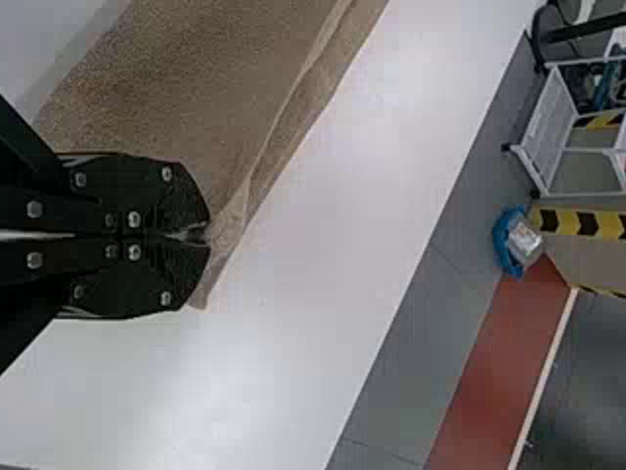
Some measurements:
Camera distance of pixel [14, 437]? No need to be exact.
11 inches
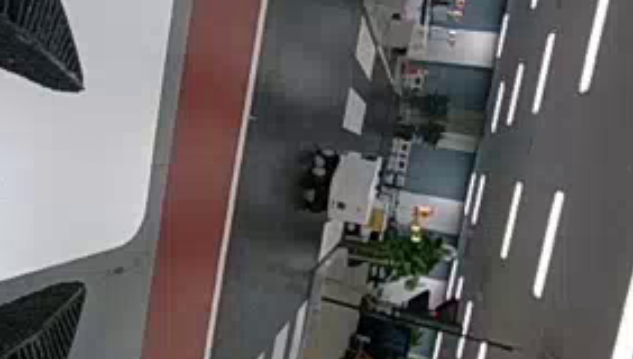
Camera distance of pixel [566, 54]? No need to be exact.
281 inches
